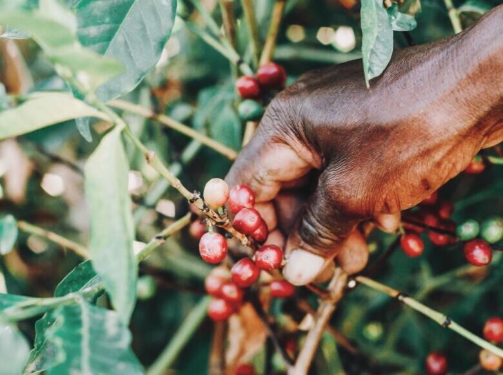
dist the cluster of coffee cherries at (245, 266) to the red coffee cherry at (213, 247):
1.6 in
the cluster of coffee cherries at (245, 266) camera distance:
16.2 in
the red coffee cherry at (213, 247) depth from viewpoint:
14.8 in
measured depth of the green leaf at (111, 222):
11.9 in
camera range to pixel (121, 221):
11.9 in
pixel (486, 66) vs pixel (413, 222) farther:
pixel (413, 222)
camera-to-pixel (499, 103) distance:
14.2 in
